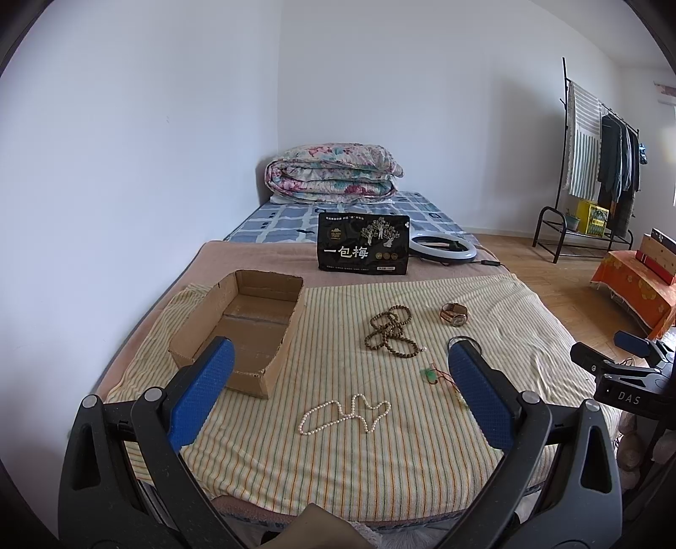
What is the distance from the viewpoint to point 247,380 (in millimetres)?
309

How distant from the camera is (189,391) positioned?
7.0 centimetres

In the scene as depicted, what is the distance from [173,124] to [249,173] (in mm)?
660

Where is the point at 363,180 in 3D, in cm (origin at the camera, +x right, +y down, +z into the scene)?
(13.4, -46.7, 135.9)

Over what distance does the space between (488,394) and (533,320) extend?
576mm

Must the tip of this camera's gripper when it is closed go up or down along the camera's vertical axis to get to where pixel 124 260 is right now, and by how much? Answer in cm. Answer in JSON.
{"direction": "up", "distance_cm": 4.8}

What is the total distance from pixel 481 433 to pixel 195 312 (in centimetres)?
49.3

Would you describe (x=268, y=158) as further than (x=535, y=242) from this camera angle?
No

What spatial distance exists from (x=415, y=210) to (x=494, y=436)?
1362 mm

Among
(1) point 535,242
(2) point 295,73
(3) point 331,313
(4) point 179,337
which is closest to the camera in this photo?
(4) point 179,337

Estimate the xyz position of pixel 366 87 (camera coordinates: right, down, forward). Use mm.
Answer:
(191, -1243, 1492)

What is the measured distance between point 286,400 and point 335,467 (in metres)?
0.13

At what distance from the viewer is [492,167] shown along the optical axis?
1719 mm

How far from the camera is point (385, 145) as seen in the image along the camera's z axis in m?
1.69

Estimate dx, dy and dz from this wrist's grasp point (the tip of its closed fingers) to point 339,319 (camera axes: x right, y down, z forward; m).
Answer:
(0.001, 0.067, 0.375)

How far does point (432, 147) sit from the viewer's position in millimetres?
1680

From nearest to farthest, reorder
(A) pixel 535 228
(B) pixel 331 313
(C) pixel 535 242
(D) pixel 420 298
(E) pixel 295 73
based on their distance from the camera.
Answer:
(B) pixel 331 313, (D) pixel 420 298, (E) pixel 295 73, (C) pixel 535 242, (A) pixel 535 228

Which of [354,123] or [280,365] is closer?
[280,365]

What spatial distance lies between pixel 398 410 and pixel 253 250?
63.2 cm

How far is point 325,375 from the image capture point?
1.252ft

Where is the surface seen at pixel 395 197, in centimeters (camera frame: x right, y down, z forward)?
(36.4, -44.9, 161.8)

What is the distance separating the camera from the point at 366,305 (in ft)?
1.79

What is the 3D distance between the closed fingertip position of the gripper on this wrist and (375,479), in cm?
24.0

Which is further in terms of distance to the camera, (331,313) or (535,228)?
(535,228)

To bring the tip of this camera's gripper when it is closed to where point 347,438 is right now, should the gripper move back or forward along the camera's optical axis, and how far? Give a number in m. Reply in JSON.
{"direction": "forward", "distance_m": 0.154}

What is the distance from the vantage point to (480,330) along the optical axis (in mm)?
462

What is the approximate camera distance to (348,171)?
4.358 feet
